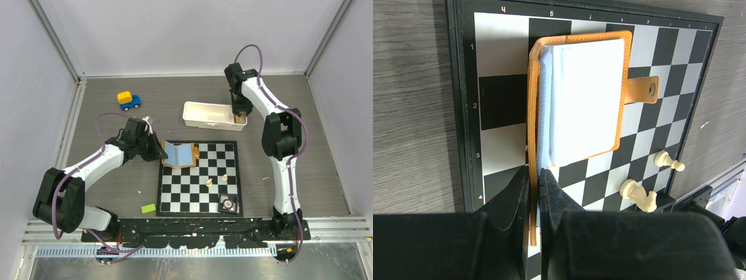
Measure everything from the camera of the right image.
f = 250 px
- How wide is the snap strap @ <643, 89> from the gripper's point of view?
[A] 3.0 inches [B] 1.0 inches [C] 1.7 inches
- [B]
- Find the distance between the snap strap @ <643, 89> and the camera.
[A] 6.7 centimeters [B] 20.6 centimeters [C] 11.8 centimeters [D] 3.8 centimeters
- [B]
